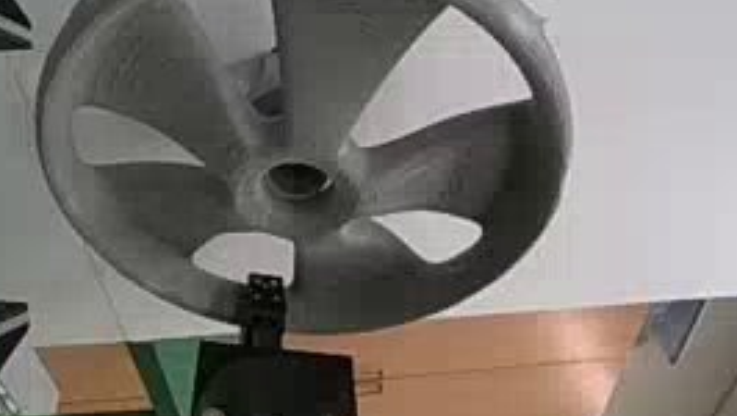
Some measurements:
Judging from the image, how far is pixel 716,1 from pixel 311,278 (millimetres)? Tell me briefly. In the real scene, pixel 716,1 and pixel 311,278 are separated by 329 millimetres, point to point.
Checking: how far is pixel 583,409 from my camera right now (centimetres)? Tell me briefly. Pixel 583,409 sits 173.9 centimetres from the camera.
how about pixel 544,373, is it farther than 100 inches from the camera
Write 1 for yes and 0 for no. 0
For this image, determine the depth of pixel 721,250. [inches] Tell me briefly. Pixel 721,250 is at a depth of 23.4 inches.
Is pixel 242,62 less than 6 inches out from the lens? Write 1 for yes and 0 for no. 0
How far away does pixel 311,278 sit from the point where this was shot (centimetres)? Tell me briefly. Pixel 311,278 has a depth from the camera of 41.5 centimetres.
